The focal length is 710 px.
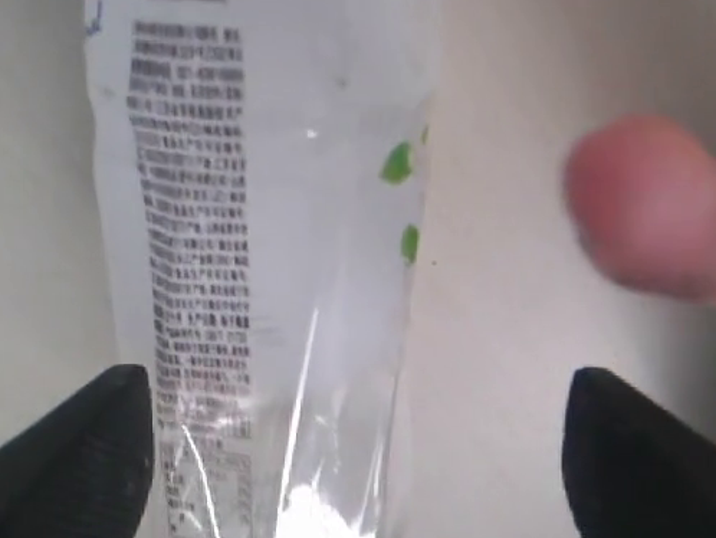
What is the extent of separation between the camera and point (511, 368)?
20.9cm

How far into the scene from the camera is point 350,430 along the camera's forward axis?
0.450ft

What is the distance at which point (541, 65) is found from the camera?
6.86 inches

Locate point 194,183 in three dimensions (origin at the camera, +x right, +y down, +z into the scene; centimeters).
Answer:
(-2.5, -1.3, 10.9)

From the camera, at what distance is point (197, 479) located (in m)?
0.129

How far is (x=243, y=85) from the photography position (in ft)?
0.344

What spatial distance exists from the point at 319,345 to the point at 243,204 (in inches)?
1.18

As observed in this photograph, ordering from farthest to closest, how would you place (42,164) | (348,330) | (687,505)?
(42,164) → (348,330) → (687,505)

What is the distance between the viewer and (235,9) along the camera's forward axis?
0.331ft

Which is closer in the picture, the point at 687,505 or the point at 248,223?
the point at 687,505

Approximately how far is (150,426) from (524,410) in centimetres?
12.9

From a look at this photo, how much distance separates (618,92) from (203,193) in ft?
0.389

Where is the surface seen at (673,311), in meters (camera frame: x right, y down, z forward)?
(0.090, 0.012, 0.206)

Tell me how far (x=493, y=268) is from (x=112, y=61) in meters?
0.121

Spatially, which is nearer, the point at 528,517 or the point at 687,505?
the point at 687,505

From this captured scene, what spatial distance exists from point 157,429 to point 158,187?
0.043 m

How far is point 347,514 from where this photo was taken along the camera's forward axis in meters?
0.143

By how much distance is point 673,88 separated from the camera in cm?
18.0

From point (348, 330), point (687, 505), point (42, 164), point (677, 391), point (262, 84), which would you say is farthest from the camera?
point (677, 391)

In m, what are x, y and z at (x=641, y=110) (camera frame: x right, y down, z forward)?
(0.073, -0.041, 0.181)

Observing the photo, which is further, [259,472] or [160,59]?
[259,472]

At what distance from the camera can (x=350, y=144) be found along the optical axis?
0.117m

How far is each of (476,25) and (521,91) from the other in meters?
0.020
